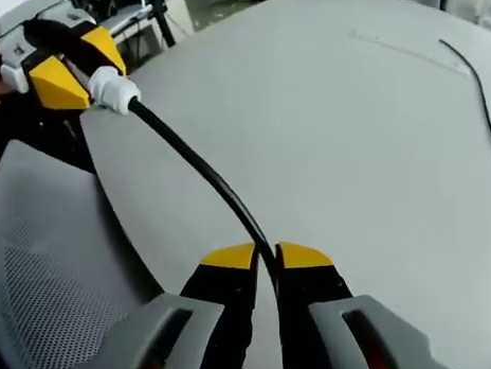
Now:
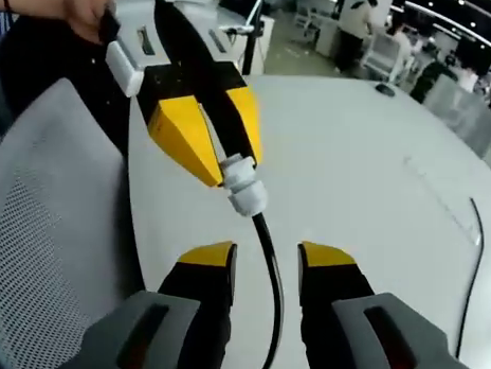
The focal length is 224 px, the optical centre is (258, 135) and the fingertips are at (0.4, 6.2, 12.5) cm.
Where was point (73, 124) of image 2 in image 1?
[37, 170]
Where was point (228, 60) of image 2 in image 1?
[82, 22]
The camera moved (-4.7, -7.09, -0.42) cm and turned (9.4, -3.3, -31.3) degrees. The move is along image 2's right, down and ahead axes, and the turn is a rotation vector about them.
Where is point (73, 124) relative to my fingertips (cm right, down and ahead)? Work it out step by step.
In image 1: (37, 170)
Lens distortion: too large to triangulate
Estimated depth ≈ 21.2 cm
Right of the camera ≈ -23.5 cm
Down from the camera ≈ -1.4 cm
Offset = (right, down, depth) - fingertips = (-23.5, -1.4, 21.2) - (0.4, 6.2, 12.5) = (-23.9, -7.6, 8.7) cm
If I closed now, would that point be between the fingertips? no
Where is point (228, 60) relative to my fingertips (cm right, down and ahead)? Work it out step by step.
In image 1: (82, 22)
Lens distortion: too large to triangulate
Estimated depth ≈ 13.8 cm
Right of the camera ≈ -2.0 cm
Down from the camera ≈ -4.8 cm
Offset = (right, down, depth) - fingertips = (-2.0, -4.8, 13.8) - (0.4, 6.2, 12.5) = (-2.4, -11.0, 1.3) cm
If I closed now, would that point be between the fingertips? no
